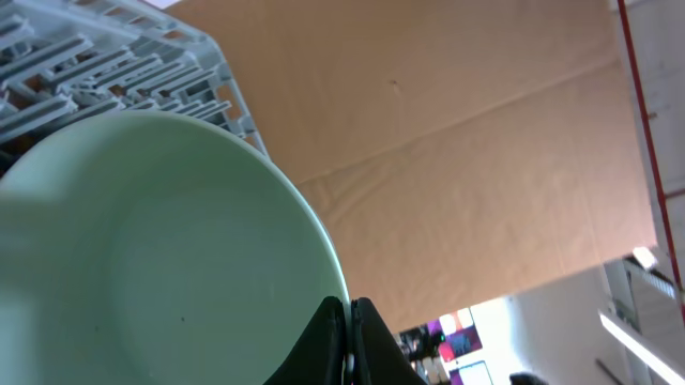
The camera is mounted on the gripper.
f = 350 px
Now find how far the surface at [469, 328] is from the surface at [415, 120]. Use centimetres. The Euclidean distance from the surface at [415, 120] to the surface at [469, 328] measures 269.0 cm.
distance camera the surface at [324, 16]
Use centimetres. The estimated depth of the surface at [324, 16] from the camera is 65.0 cm.
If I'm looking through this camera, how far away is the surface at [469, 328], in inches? The surface at [469, 328] appears at a camera distance of 113.4 in.
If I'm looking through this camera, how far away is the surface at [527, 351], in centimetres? Measured from the camera, the surface at [527, 351] is 355.9 cm away.
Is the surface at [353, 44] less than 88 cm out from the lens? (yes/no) Yes
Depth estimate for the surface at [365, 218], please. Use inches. Looking through the camera, the surface at [365, 218] is about 28.9 in away.
